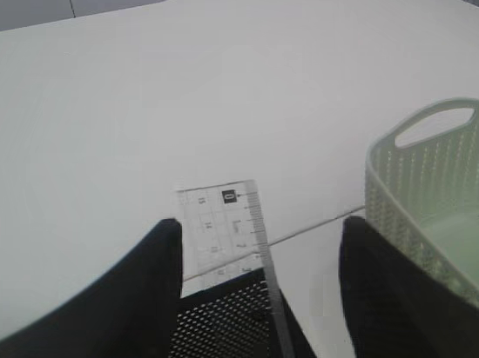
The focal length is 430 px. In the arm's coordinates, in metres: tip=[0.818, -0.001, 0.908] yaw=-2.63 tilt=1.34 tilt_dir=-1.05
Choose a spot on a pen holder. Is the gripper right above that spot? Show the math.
Pen holder: at (227, 323)
Where the gripper would land: below the picture
Offset right in the picture: about -0.015 m
Offset up in the picture: about 0.022 m
Picture right, in the arm's axes = (cos(yaw), sin(yaw)) = (cos(-2.63), sin(-2.63)) = (-0.872, -0.490)
Picture up, in the arm's axes = (-sin(yaw), cos(yaw)) = (0.490, -0.872)
Move = offset right * picture right + offset up * picture up = -0.015 * (-0.872, -0.490) + 0.022 * (0.490, -0.872) = (0.024, -0.012) m
New position = tip + move = (0.818, -0.001) + (0.024, -0.012) = (0.842, -0.013) m
Length of the move = sqrt(0.024^2 + (-0.012)^2) = 0.027 m
Lined up (within 0.02 m)? 0.027 >= 0.02, so no
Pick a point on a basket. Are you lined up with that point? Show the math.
Basket: at (445, 176)
Where the gripper would land: below the picture
Offset right in the picture: about 0.132 m
Offset up in the picture: about 0.162 m
Picture right, in the arm's axes = (cos(yaw), sin(yaw)) = (cos(-2.63), sin(-2.63)) = (-0.872, -0.490)
Picture up, in the arm's axes = (-sin(yaw), cos(yaw)) = (0.490, -0.872)
Move = offset right * picture right + offset up * picture up = 0.132 * (-0.872, -0.490) + 0.162 * (0.490, -0.872) = (-0.036, -0.206) m
New position = tip + move = (0.818, -0.001) + (-0.036, -0.206) = (0.782, -0.207) m
Length of the move = sqrt((-0.036)^2 + (-0.206)^2) = 0.209 m
Lined up (within 0.02 m)? 0.209 >= 0.02, so no
